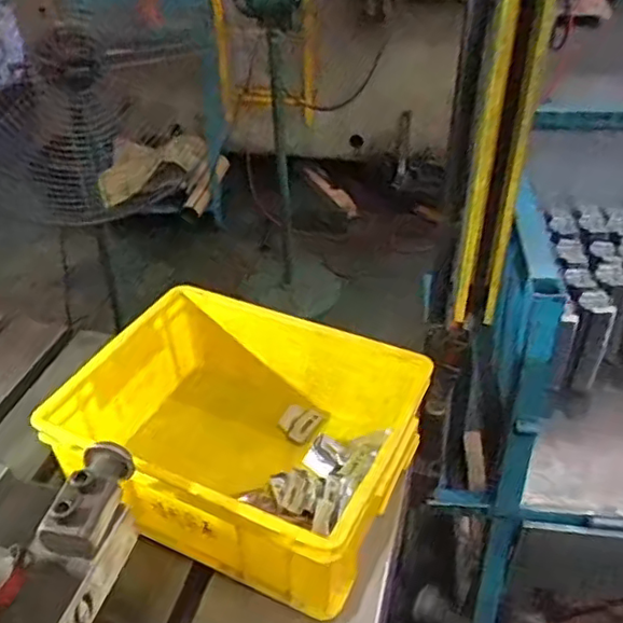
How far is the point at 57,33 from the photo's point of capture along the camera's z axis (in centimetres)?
164.7

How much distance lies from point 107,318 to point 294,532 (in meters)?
2.22

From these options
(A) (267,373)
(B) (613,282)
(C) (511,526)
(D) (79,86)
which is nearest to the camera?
(A) (267,373)

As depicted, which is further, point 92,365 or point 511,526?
point 511,526

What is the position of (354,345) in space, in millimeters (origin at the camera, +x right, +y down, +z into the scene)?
(49, 39, 759)

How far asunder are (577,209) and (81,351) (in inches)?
43.24

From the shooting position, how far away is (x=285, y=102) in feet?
9.28

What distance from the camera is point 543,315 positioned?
33.05 inches

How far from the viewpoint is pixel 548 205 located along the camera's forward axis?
1465 mm

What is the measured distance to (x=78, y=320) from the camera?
8.918 feet

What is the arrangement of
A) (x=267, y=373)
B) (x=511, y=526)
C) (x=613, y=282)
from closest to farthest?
(x=267, y=373) → (x=511, y=526) → (x=613, y=282)

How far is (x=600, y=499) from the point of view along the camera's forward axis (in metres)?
1.09

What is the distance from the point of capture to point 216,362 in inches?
34.58

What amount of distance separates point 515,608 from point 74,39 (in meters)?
1.68

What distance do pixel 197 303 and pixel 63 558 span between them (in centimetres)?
36.7

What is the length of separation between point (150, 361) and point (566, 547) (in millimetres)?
730

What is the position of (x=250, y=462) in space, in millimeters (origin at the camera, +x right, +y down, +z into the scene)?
(-72, 178, 778)

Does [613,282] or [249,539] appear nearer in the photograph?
[249,539]

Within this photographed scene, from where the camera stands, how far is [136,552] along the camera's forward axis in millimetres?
659

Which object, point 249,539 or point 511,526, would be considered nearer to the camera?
point 249,539

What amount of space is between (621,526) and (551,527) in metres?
0.10

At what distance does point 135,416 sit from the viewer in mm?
790

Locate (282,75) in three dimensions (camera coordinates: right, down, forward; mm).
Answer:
(-111, -912, 2575)
